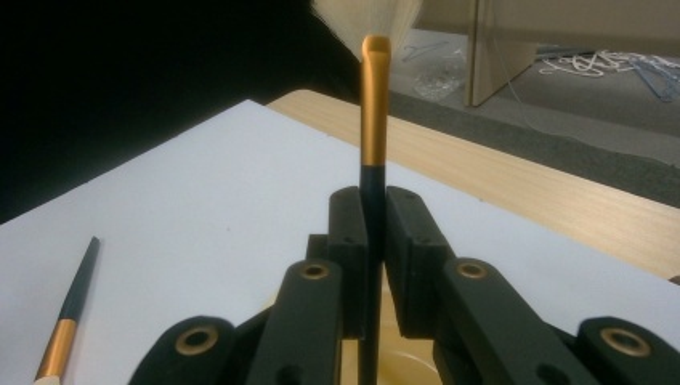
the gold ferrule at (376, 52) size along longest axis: 0.031 m
